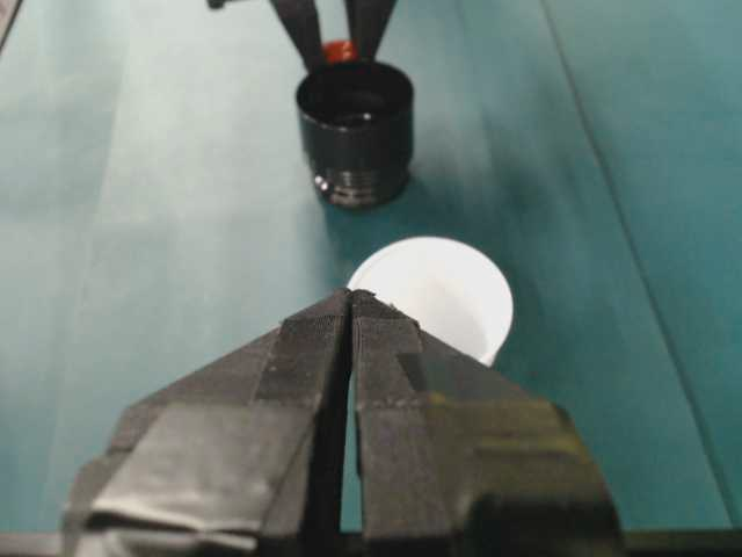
Q1. How wide does the hand have to open to take the cup holder? Give it in inches. Just the number.
A1. 2.4

Q2. What's the length of the vector from the cup holder at (356,130) to the paper cup at (446,291)? Give it in inches. Just the number.
A2. 3.9

